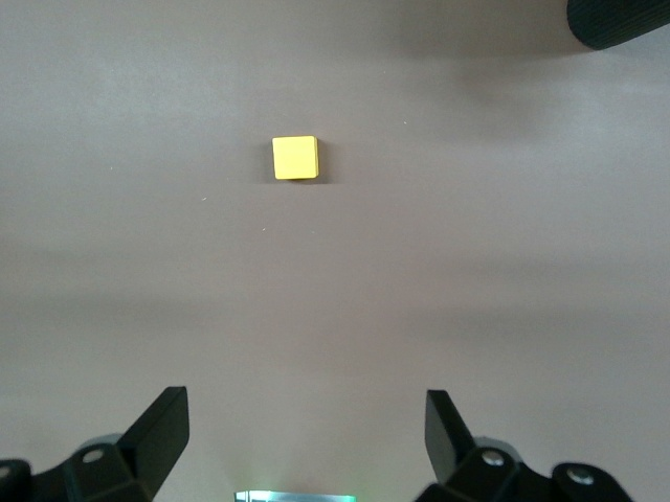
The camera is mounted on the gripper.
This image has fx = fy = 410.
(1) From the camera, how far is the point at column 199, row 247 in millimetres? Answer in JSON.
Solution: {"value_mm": 563}
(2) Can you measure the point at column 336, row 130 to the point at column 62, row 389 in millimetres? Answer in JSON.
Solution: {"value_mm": 573}
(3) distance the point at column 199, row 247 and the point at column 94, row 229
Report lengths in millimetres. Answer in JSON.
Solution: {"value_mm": 149}
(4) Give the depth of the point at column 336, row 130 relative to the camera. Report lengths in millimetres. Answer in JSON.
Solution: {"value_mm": 523}
